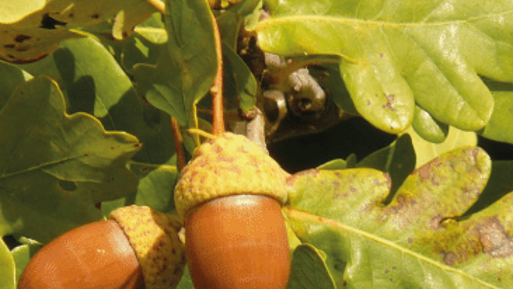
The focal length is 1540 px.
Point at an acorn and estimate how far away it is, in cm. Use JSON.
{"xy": [236, 227], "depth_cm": 21.9}
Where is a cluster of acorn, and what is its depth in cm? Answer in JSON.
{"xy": [154, 268], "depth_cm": 23.4}
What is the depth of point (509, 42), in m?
0.245
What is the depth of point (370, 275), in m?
0.237
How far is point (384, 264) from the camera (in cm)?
23.8
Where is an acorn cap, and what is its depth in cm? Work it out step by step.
Location: (229, 173)
Edges: (175, 183), (279, 166)
Size in the image = √((279 − 175)² + (183 − 166)²) = 105 px
Real size ≈ 1.5 cm
Depth = focal length × real size ÷ size in the image = 1540 × 1.5 ÷ 105 = 22.0 cm
